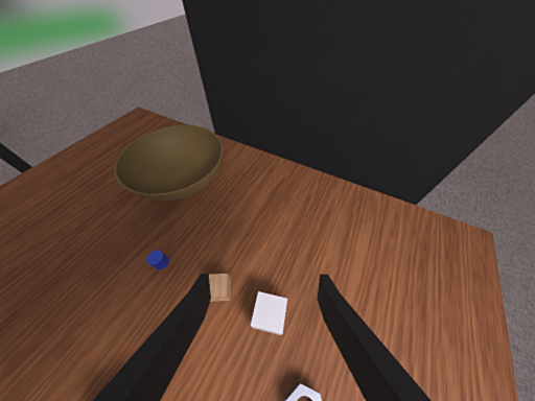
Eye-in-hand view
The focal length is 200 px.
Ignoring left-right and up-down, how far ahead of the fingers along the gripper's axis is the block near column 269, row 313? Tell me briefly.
0.059 m forward.

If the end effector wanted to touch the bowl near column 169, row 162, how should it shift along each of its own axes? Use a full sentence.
0.184 m to the left, 0.038 m up and 0.286 m forward to get there.

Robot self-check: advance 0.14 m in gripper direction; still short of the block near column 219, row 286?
No.

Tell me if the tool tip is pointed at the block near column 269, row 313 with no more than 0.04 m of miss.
No.

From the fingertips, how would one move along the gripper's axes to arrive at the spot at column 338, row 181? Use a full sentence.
Go 0.132 m to the right, 0.008 m up and 0.251 m forward.

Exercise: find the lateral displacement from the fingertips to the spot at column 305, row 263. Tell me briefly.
Just about 0.055 m to the right.

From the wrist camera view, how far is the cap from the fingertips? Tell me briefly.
0.190 m from the fingertips.

